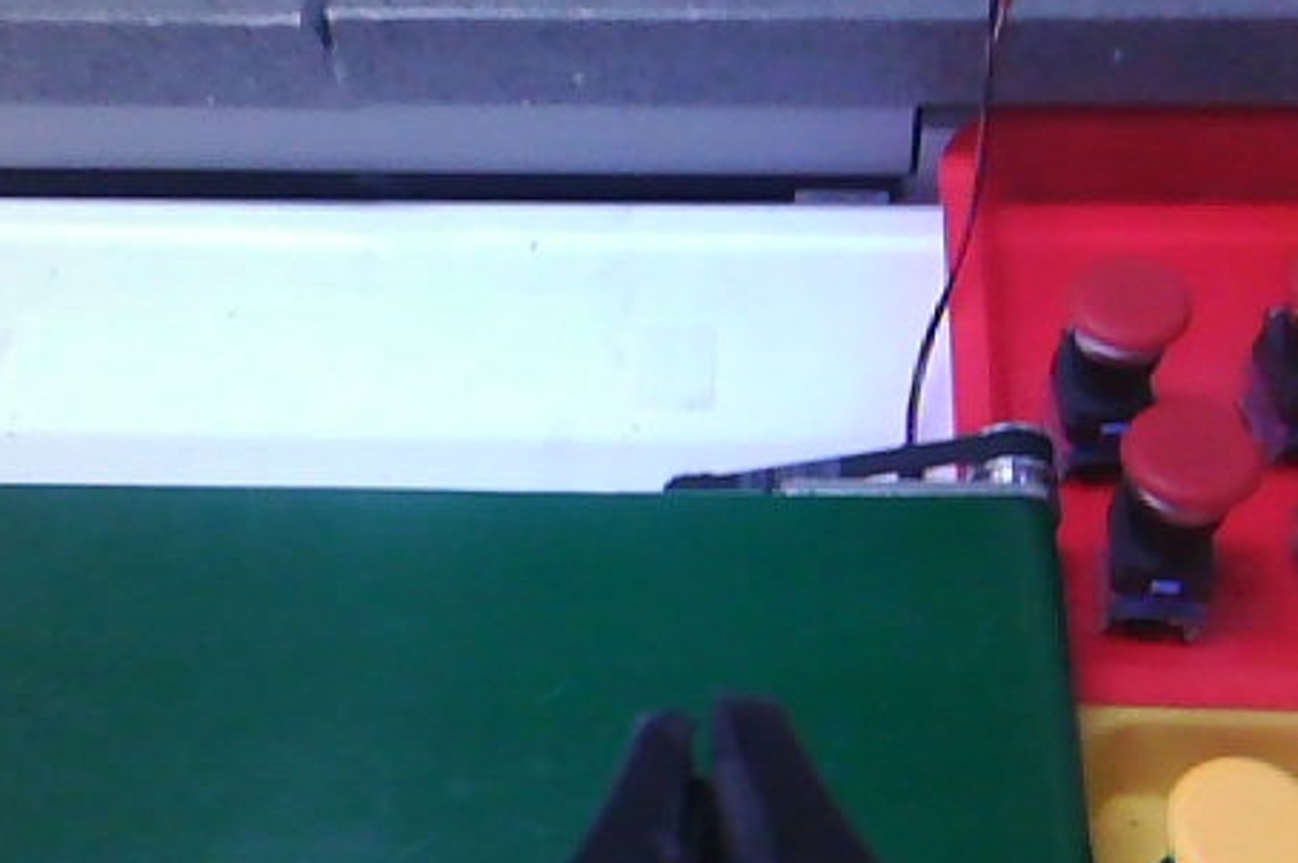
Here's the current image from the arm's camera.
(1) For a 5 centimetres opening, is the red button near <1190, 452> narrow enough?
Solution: Yes
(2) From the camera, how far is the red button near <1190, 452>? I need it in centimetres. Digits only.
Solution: 39.1
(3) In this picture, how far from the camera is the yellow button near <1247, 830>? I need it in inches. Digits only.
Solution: 12.9
